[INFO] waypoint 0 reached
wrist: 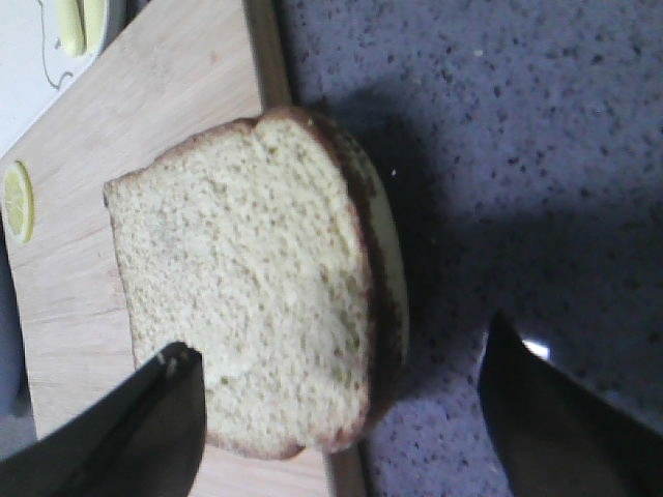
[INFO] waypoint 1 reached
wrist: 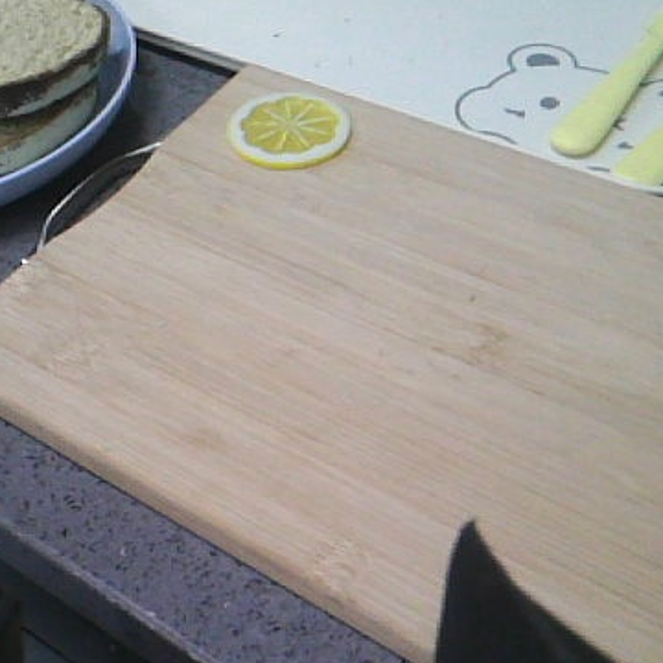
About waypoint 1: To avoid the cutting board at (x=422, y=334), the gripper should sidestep left.
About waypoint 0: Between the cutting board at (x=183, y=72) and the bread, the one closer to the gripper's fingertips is the bread.
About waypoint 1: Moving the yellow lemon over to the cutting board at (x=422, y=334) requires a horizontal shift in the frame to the right.
